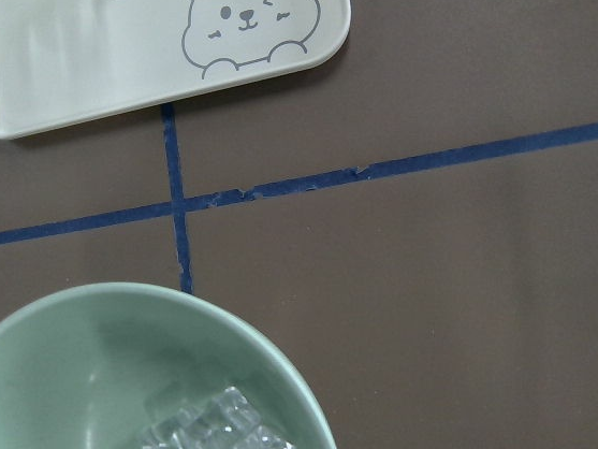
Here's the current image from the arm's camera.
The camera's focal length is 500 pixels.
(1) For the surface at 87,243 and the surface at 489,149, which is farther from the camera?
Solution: the surface at 87,243
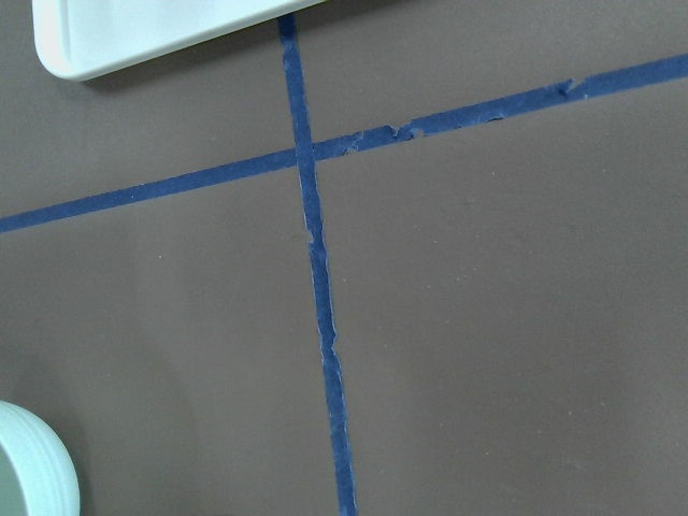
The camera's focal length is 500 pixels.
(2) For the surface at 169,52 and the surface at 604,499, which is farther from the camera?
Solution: the surface at 169,52
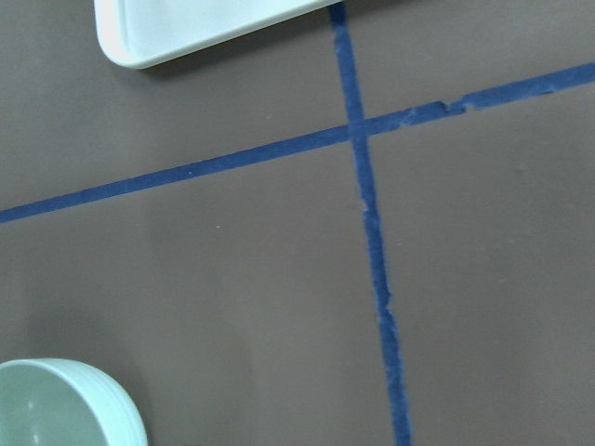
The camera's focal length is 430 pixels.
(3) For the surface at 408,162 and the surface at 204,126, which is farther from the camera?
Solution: the surface at 204,126
